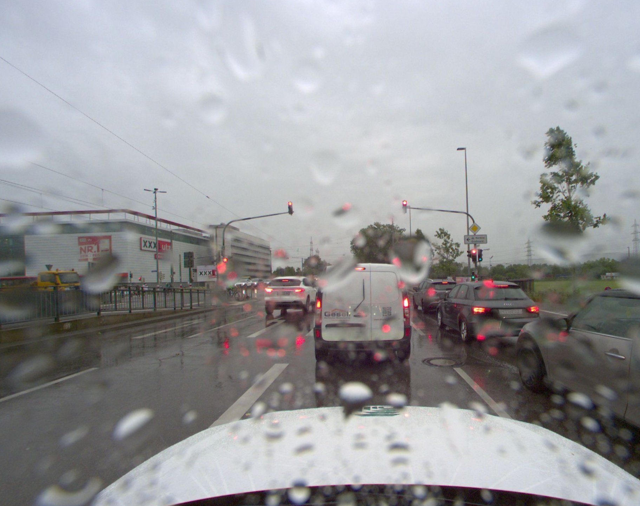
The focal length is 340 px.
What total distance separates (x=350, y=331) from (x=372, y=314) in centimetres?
46

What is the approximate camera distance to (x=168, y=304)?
616 inches

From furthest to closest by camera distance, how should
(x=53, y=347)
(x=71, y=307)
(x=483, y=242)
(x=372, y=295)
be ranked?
1. (x=483, y=242)
2. (x=71, y=307)
3. (x=53, y=347)
4. (x=372, y=295)

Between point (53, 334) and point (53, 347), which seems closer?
point (53, 347)

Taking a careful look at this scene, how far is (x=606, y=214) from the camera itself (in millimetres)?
13627

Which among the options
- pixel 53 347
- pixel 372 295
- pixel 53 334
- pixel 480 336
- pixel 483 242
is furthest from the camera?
pixel 483 242

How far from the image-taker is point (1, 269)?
22.1 m

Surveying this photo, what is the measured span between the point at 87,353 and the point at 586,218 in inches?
779

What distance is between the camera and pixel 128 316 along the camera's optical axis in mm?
12837

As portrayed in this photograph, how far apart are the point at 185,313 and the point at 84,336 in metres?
5.48

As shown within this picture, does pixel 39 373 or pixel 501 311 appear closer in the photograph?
pixel 501 311

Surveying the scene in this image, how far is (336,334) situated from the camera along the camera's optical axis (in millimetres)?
5800

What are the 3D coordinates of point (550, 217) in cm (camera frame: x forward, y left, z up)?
(1675, -1227, 189)

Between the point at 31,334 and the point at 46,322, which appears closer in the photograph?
the point at 31,334

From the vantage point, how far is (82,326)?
35.8ft

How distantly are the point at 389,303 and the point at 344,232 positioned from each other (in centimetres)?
145

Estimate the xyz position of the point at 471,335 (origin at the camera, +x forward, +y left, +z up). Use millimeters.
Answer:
(6951, -3333, -1779)

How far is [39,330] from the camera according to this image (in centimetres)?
961

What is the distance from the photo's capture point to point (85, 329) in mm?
10773

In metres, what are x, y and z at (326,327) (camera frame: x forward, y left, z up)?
(5.85, -0.16, -1.27)

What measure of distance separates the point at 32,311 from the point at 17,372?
1.48m

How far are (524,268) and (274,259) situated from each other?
16.1 metres

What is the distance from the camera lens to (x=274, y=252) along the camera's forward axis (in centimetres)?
1471
